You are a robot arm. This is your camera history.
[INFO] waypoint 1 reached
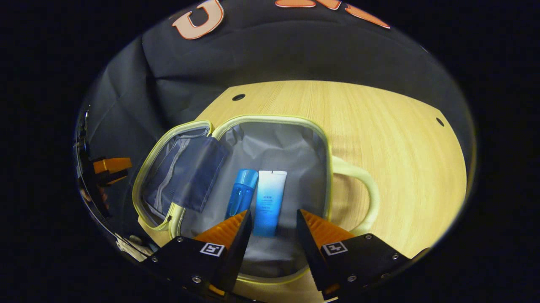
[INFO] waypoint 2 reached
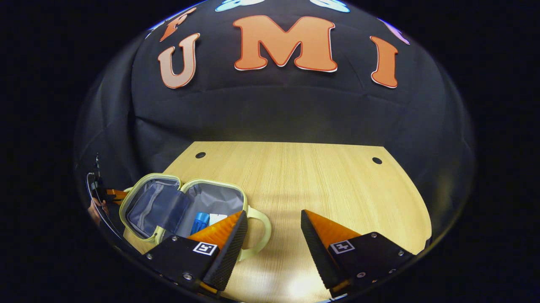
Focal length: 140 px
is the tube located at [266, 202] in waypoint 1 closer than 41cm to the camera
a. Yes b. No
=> a.
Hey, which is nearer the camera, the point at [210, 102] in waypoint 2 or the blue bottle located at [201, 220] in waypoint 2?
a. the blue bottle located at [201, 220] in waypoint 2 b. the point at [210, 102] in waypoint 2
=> a.
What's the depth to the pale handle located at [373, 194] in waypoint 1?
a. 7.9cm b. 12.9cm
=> b.
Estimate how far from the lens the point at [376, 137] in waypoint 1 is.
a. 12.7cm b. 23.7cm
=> b.
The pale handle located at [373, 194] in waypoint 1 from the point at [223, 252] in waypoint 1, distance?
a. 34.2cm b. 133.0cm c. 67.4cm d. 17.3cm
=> d.
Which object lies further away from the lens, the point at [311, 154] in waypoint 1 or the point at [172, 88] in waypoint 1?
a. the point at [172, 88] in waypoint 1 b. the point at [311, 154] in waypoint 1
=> a.
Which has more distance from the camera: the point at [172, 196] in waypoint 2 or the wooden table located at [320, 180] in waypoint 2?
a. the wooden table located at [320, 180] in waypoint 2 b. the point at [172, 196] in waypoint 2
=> a.
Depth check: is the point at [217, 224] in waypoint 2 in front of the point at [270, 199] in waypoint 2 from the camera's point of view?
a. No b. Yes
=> b.
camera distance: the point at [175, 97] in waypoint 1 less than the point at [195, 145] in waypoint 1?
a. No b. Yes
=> a.
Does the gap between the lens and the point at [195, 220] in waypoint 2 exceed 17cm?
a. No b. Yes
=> b.
